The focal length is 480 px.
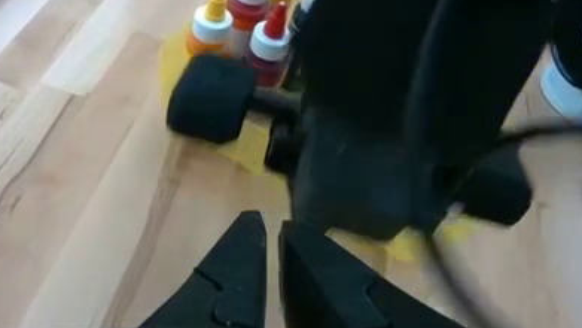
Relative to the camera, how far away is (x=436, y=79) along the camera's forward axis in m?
0.138

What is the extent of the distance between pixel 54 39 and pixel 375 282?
1.368ft

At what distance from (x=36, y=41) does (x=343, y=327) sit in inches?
16.64

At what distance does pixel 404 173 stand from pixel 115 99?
285 mm

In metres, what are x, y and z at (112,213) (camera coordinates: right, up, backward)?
(-0.126, -0.035, -0.328)

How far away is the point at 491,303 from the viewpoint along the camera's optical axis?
0.379m

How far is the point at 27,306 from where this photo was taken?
27.8cm

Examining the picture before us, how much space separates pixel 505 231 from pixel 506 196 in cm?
19.9

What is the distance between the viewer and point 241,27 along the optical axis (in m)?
0.383

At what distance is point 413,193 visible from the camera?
180 millimetres

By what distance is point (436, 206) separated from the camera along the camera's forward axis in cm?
18.5

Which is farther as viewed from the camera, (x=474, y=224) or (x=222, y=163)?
(x=474, y=224)

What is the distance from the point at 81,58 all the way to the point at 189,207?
0.564 feet

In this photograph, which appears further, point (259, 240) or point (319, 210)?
point (319, 210)

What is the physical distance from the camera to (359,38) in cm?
13.5

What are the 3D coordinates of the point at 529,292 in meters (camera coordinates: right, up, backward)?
(0.181, -0.098, -0.395)

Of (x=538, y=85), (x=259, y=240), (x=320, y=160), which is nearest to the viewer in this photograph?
(x=259, y=240)

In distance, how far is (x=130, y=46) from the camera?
0.423 meters

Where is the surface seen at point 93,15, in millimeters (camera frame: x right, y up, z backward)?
(-188, 141, -434)

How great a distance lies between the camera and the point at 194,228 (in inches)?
13.44

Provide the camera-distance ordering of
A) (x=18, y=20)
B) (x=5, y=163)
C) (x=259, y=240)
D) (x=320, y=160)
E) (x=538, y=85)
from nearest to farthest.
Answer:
(x=259, y=240) < (x=320, y=160) < (x=5, y=163) < (x=18, y=20) < (x=538, y=85)

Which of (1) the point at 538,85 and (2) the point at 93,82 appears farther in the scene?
(1) the point at 538,85

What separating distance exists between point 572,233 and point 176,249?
1.112 ft
